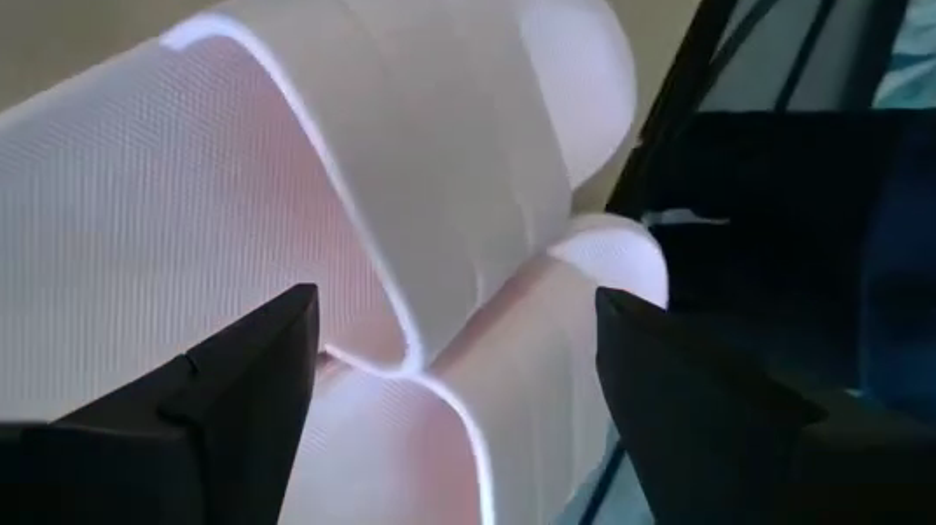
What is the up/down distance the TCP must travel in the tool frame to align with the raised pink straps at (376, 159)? 2.7 centimeters up
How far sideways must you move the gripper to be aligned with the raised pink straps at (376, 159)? 1.8 centimeters left
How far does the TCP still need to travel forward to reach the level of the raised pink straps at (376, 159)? 1.4 centimeters
